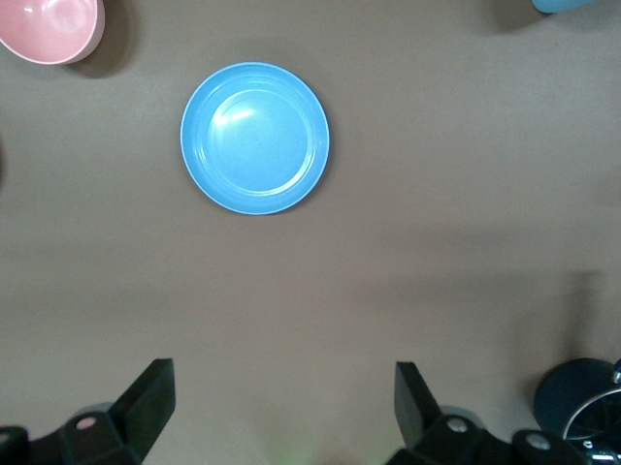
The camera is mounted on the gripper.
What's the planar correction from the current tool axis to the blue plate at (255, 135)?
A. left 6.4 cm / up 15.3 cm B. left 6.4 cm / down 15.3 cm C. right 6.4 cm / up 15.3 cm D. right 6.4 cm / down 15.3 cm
A
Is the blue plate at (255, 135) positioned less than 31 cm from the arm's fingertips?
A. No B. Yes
A
